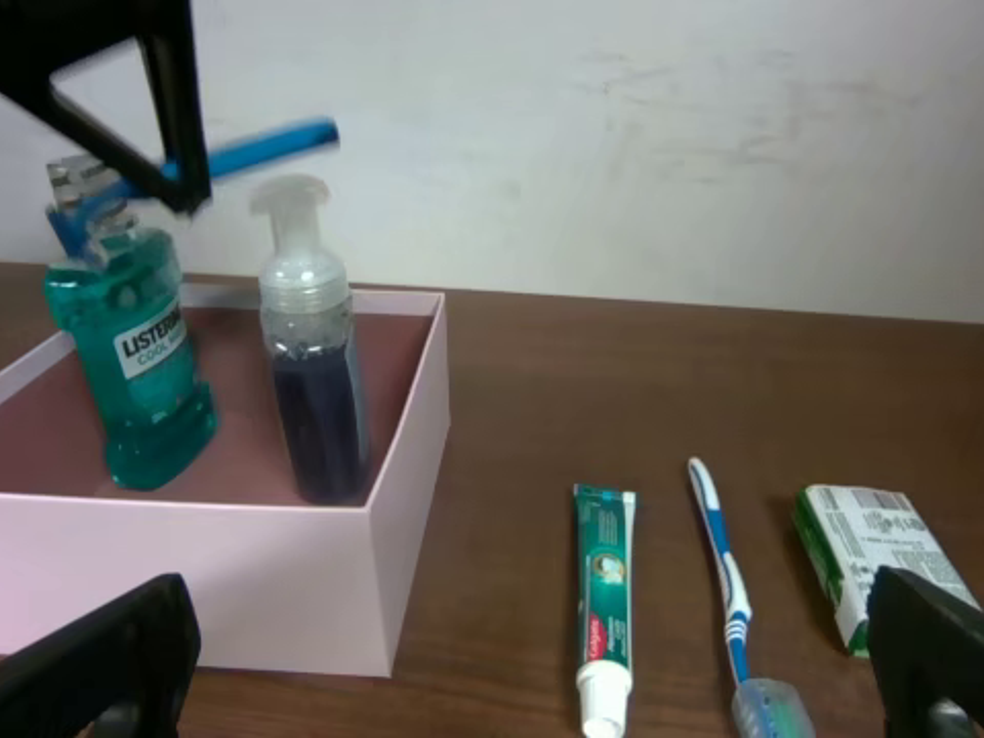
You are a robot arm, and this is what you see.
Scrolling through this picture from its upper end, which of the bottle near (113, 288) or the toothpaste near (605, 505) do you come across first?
the bottle
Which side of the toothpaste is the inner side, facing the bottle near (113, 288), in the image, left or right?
left
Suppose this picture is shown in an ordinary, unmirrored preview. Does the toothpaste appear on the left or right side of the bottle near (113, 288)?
right
